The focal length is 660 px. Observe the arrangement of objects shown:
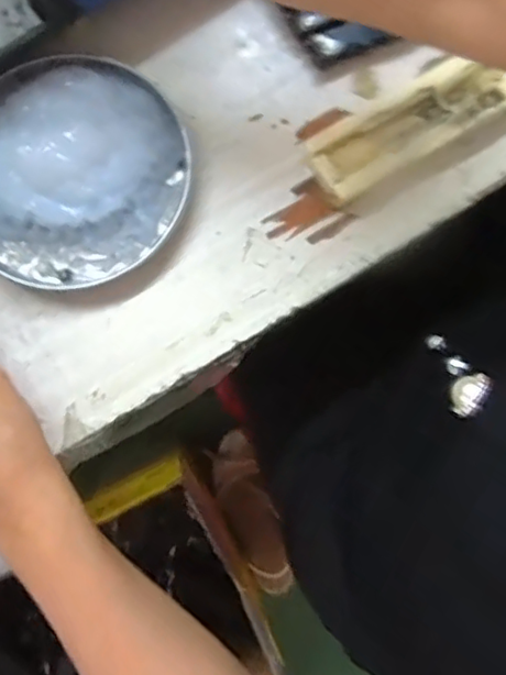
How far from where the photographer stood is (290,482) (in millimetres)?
510

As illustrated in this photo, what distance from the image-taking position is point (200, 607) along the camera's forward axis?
31.49 inches

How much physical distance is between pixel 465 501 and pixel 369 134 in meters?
0.25

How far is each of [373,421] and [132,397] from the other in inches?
7.42

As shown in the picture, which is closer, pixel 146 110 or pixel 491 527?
pixel 146 110

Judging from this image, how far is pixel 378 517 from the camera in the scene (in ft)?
1.59

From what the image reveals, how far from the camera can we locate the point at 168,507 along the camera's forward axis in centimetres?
82.8

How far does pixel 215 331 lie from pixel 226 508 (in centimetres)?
65.4

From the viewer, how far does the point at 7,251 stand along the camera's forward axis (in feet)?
1.28

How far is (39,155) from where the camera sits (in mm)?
366

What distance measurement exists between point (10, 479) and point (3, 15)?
267 mm

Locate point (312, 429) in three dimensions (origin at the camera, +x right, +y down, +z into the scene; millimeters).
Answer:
(42, 64, 508)

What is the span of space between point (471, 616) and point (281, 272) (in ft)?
0.78

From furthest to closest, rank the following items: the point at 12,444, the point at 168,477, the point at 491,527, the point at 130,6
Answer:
1. the point at 168,477
2. the point at 491,527
3. the point at 130,6
4. the point at 12,444

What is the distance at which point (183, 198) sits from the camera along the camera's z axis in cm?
39.8

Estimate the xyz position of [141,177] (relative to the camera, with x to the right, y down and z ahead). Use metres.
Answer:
(-0.069, -0.098, 0.392)

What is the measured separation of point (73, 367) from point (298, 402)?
18.3 cm

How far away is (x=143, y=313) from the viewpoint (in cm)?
39.9

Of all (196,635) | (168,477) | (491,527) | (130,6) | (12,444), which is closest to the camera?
(12,444)

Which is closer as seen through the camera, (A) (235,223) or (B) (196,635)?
(B) (196,635)

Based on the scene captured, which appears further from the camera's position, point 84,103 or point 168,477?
point 168,477

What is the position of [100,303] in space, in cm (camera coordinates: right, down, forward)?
(-9.3, -2.1, 39.6)

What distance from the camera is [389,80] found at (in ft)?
1.37
